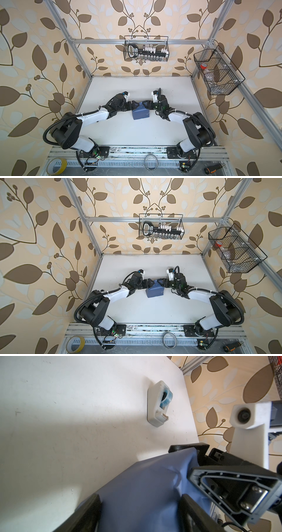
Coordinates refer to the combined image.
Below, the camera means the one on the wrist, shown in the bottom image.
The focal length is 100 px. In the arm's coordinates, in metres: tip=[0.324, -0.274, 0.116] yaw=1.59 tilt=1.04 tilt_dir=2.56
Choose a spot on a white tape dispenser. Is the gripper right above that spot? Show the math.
White tape dispenser: at (152, 404)
Where the gripper would land: (140, 499)
Gap right in the picture ~ 0.112 m
Gap up in the picture ~ 0.205 m
Picture right, in the arm's axes = (cos(yaw), sin(yaw)) = (cos(1.59), sin(1.59)) = (-0.019, 1.000)
Picture up, in the arm's axes = (-sin(yaw), cos(yaw)) = (-1.000, -0.019)
Move = gap right * picture right + gap up * picture up = 0.112 * (-0.019, 1.000) + 0.205 * (-1.000, -0.019) = (-0.207, 0.108) m
Goal = tip + move = (0.324, -0.274) + (-0.207, 0.108) = (0.117, -0.166) m
Length of the move = sqrt((-0.207)**2 + 0.108**2) = 0.233 m
Lined up (within 0.02 m)? 0.233 >= 0.02, so no
